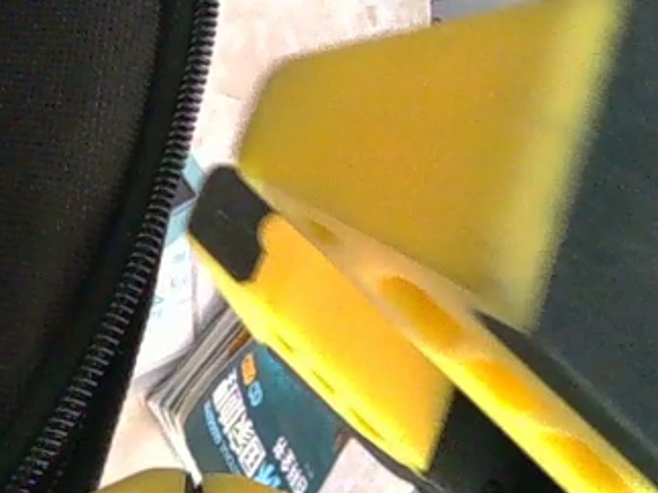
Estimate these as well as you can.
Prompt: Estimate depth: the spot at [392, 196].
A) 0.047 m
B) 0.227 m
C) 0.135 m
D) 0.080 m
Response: D) 0.080 m

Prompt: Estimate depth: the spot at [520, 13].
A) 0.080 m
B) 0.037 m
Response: A) 0.080 m

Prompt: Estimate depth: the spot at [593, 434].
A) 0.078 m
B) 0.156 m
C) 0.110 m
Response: A) 0.078 m

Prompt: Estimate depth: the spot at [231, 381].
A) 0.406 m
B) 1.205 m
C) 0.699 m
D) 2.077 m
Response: A) 0.406 m

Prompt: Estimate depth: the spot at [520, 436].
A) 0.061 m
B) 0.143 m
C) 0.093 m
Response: C) 0.093 m

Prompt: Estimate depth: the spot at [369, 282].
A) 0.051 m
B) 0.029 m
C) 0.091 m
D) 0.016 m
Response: C) 0.091 m

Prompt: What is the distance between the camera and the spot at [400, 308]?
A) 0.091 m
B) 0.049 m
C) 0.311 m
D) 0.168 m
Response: A) 0.091 m

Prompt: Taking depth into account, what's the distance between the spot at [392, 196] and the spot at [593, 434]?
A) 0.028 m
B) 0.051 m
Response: A) 0.028 m

